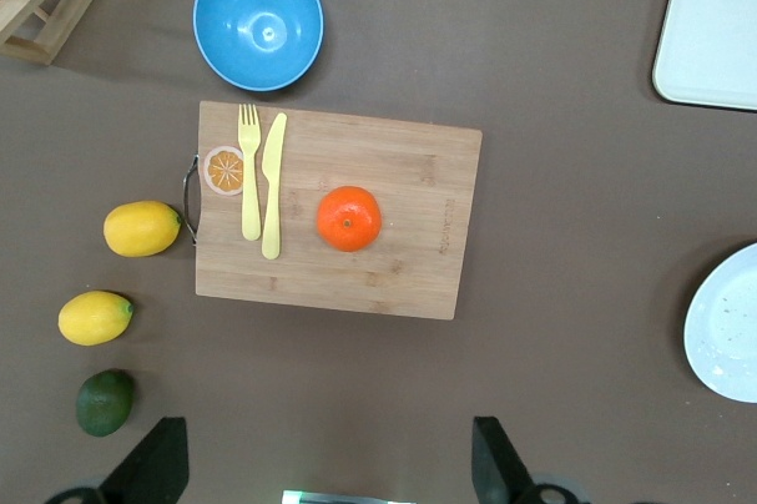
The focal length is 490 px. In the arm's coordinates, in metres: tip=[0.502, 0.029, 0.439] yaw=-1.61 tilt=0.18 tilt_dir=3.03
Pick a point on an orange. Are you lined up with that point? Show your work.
Orange: pixel (348, 217)
Where the gripper would land: (356, 209)
Error right in the picture ≈ -0.009 m
Error up in the picture ≈ -0.008 m
Picture right, in the arm's axes = (cos(yaw), sin(yaw)) = (cos(-1.61), sin(-1.61)) = (-0.039, -0.999)
Picture up, in the arm's axes = (-sin(yaw), cos(yaw)) = (0.999, -0.039)
Move = error right × picture right + error up × picture up = -0.009 × (-0.039, -0.999) + (-0.008) × (0.999, -0.039) = (-0.008, 0.009) m
Goal = tip + move = (0.502, 0.029) + (-0.008, 0.009) = (0.494, 0.038) m
Distance to move = √((-0.008)² + 0.009²) = 0.012 m
Lined up (within 0.02 m)? 0.012 < 0.02, so yes
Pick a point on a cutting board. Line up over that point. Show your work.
Cutting board: pixel (417, 167)
Where the gripper would land: (356, 209)
Error right in the picture ≈ 0.072 m
Error up in the picture ≈ 0.039 m
Picture right, in the arm's axes = (cos(yaw), sin(yaw)) = (cos(-1.61), sin(-1.61)) = (-0.039, -0.999)
Picture up, in the arm's axes = (-sin(yaw), cos(yaw)) = (0.999, -0.039)
Move = error right × picture right + error up × picture up = 0.072 × (-0.039, -0.999) + 0.039 × (0.999, -0.039) = (0.036, -0.073) m
Goal = tip + move = (0.502, 0.029) + (0.036, -0.073) = (0.538, -0.044) m
Distance to move = √(0.036² + (-0.073)²) = 0.081 m
Lined up to begin with (within 0.02 m)? 0.081 ≥ 0.02, so no
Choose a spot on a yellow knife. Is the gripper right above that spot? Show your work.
Yellow knife: pixel (273, 149)
Where the gripper would land: (356, 209)
Error right in the picture ≈ -0.098 m
Error up in the picture ≈ 0.063 m
Picture right, in the arm's axes = (cos(yaw), sin(yaw)) = (cos(-1.61), sin(-1.61)) = (-0.039, -0.999)
Picture up, in the arm's axes = (-sin(yaw), cos(yaw)) = (0.999, -0.039)
Move = error right × picture right + error up × picture up = -0.098 × (-0.039, -0.999) + 0.063 × (0.999, -0.039) = (0.067, 0.095) m
Goal = tip + move = (0.502, 0.029) + (0.067, 0.095) = (0.569, 0.124) m
Distance to move = √(0.067² + 0.095²) = 0.116 m
Lined up (within 0.02 m)? 0.116 ≥ 0.02, so no
